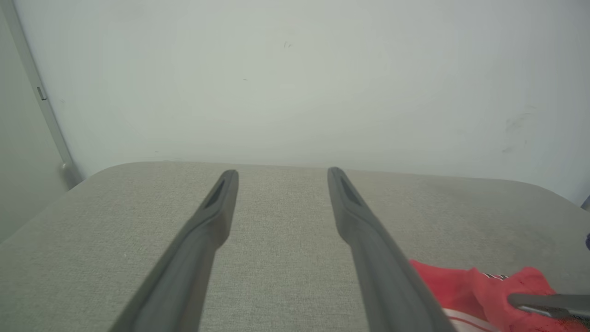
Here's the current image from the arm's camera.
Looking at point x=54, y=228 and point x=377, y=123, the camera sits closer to point x=54, y=228.
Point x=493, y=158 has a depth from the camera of 74.0 centimetres.
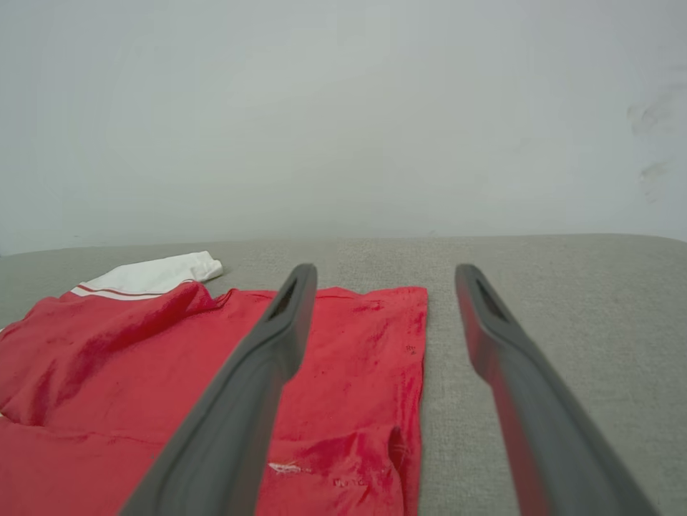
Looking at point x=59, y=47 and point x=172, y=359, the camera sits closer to point x=172, y=359.
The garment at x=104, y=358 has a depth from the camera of 31.9 centimetres.
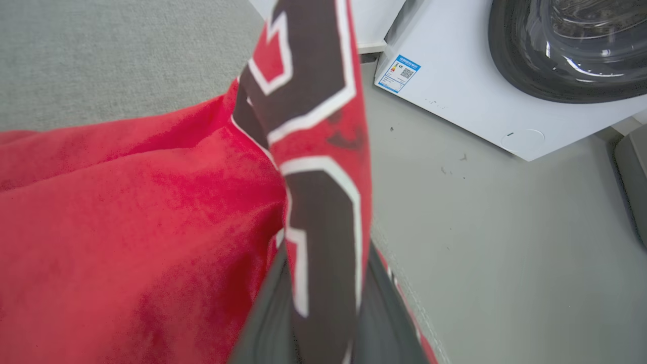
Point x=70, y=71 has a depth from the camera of 13.5 centimetres.
